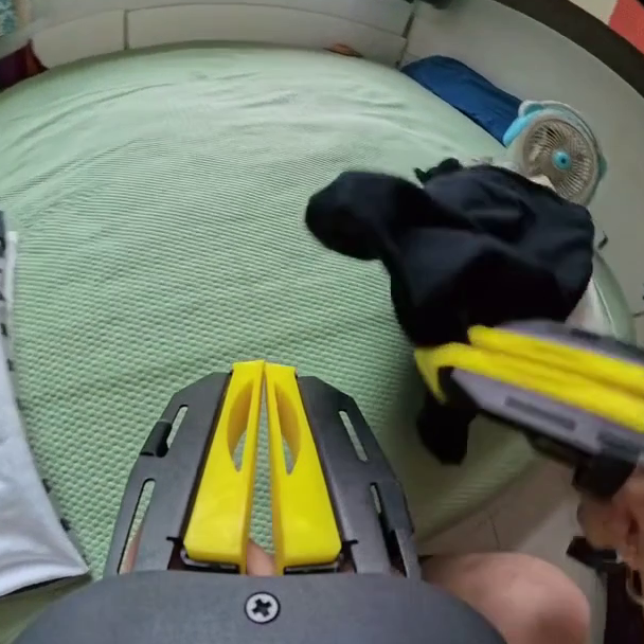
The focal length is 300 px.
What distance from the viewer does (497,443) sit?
31.3 cm

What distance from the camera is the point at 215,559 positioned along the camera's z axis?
0.162ft

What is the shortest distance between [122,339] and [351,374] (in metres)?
0.225

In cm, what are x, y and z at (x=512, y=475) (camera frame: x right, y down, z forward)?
(26.0, 18.2, 31.8)

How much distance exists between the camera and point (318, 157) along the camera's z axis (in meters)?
0.471

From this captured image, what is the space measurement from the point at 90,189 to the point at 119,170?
0.054 meters

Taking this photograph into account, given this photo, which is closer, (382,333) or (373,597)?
(373,597)

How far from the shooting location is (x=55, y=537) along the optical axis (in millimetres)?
121

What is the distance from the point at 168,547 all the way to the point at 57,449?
0.235 metres

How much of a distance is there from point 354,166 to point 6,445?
0.579 meters

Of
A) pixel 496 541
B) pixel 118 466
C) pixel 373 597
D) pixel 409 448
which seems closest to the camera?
pixel 373 597

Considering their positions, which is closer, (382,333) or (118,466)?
(118,466)

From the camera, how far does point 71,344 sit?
0.212 meters

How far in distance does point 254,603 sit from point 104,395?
0.246 meters

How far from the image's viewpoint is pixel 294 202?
393 mm

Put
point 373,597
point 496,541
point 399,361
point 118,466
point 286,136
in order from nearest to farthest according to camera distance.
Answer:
point 373,597 → point 118,466 → point 399,361 → point 286,136 → point 496,541

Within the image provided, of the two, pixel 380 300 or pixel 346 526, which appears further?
pixel 380 300

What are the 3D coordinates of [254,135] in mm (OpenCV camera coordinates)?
(-101, -331, 467)

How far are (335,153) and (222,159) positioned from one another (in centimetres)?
19.6

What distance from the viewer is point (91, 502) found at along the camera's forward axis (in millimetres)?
163

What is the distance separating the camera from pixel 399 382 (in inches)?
12.07

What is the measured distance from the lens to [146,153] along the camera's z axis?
1.240 ft

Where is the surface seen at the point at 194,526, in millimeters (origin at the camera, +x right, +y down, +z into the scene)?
(-29, 48, 54)
